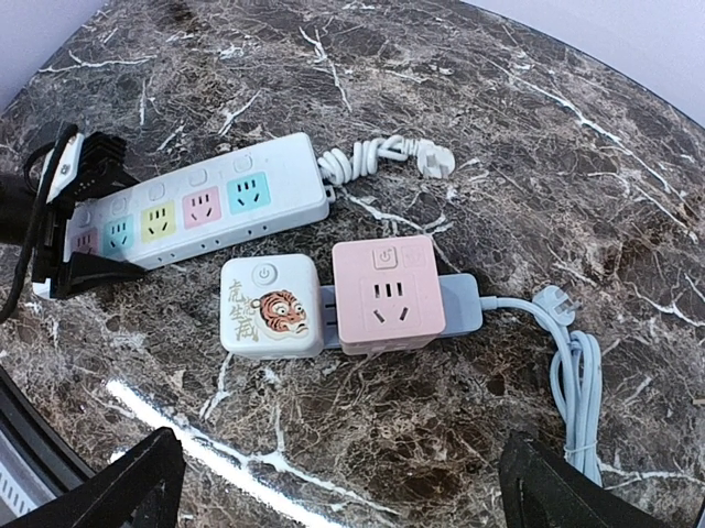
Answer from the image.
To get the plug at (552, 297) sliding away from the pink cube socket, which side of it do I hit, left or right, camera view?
left
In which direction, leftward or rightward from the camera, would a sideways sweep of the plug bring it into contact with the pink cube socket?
leftward
